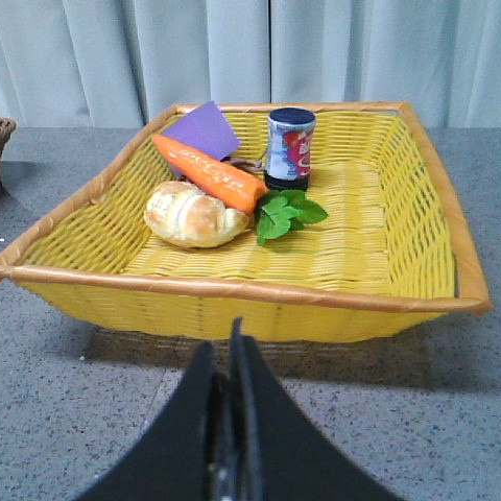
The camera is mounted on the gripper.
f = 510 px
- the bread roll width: 5.0 centimeters
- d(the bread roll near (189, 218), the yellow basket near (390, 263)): 16.6 centimeters
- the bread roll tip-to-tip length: 7.8 centimeters
